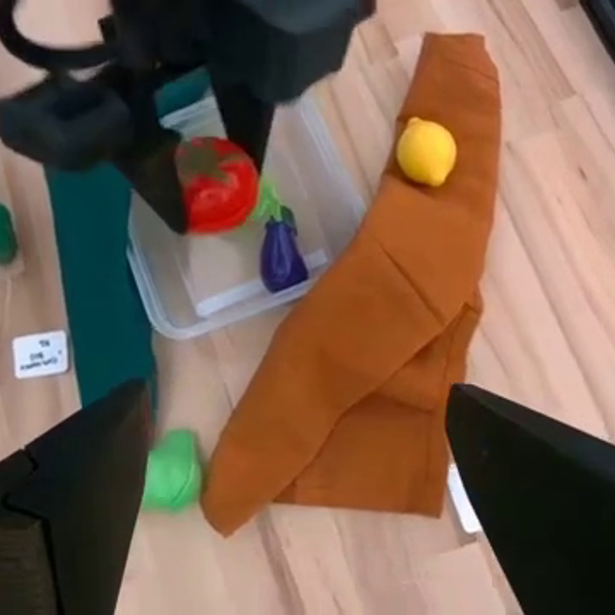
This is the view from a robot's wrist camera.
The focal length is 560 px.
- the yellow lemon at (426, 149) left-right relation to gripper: right
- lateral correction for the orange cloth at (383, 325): right
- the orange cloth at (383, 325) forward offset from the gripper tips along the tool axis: 26 centimetres
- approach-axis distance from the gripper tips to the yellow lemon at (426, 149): 35 centimetres
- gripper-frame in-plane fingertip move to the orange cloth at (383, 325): 9 centimetres to the right, 9 centimetres down
